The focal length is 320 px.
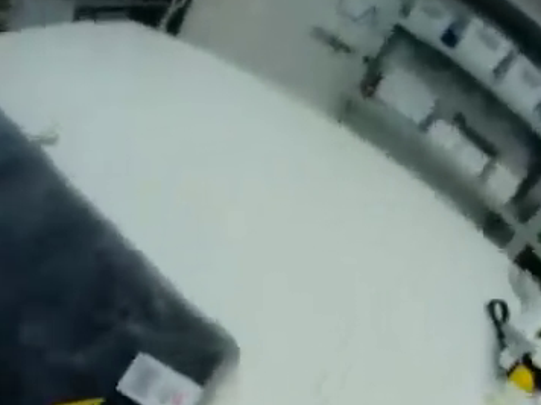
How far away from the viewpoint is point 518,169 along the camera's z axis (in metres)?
1.901

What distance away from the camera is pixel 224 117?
572 millimetres

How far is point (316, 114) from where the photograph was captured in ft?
2.798

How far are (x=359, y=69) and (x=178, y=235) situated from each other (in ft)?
7.956

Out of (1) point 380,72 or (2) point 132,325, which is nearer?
(2) point 132,325

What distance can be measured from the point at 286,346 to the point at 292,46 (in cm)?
263.9

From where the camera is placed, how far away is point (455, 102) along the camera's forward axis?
207.3cm

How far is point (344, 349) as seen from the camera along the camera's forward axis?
0.889 ft

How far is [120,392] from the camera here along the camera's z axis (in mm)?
162

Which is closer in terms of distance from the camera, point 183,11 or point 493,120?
point 493,120

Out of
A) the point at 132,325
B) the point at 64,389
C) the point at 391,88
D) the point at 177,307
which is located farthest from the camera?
the point at 391,88

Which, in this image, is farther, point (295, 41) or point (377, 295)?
point (295, 41)

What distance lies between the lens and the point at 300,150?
0.590 metres

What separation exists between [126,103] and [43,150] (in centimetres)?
19.5

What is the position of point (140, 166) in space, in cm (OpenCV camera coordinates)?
(-15.3, -4.8, 36.3)

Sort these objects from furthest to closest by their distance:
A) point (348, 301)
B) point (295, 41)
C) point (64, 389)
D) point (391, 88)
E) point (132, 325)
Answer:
point (295, 41)
point (391, 88)
point (348, 301)
point (132, 325)
point (64, 389)

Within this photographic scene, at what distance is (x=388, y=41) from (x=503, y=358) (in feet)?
7.810

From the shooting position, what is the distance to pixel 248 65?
2.638 meters

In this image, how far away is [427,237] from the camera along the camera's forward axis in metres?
0.557

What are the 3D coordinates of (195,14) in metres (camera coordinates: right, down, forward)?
(-0.677, -1.738, 2.515)

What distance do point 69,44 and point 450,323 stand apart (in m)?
1.004

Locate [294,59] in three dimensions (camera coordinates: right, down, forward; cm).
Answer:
(17.9, -119.9, 250.0)

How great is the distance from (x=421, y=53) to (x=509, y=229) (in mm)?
1525
